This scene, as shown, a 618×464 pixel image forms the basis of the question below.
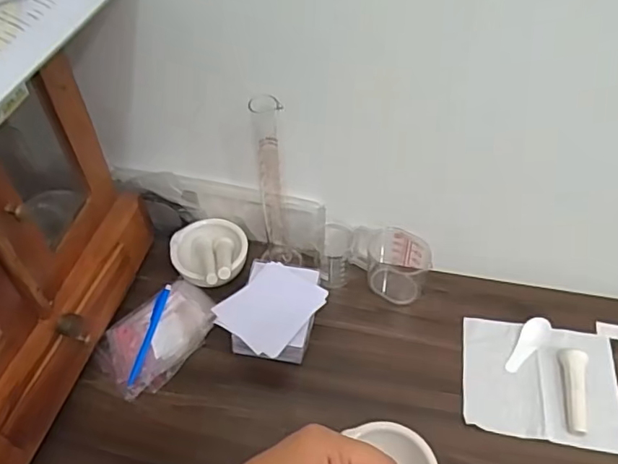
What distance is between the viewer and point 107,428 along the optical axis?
606mm

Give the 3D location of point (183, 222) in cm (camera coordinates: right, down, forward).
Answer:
(-17.5, -1.3, 75.2)

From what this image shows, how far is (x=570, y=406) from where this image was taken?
1.953 ft

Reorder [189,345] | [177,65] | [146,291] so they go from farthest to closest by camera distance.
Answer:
[146,291]
[189,345]
[177,65]

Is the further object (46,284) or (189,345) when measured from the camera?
(189,345)

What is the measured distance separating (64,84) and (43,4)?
0.10m

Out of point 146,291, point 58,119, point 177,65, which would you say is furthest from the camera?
point 146,291

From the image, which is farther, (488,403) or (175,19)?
(488,403)

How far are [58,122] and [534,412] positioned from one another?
583 millimetres

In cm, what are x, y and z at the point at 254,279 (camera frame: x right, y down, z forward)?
(-6.8, 5.9, 67.7)

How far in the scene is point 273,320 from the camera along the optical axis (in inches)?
24.91

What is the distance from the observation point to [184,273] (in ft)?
2.35

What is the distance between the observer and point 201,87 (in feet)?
2.00

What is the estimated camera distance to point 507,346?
2.140ft

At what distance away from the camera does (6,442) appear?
0.52 meters

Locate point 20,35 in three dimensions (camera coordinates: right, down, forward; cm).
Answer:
(-21.7, -14.7, 40.3)

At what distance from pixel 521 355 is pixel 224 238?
39.6 cm

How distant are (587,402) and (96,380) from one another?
0.55m

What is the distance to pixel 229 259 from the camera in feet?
2.27

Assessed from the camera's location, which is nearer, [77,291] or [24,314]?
[24,314]

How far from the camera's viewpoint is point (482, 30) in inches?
23.56

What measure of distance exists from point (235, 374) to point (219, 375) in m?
0.02

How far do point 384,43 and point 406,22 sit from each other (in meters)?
0.03
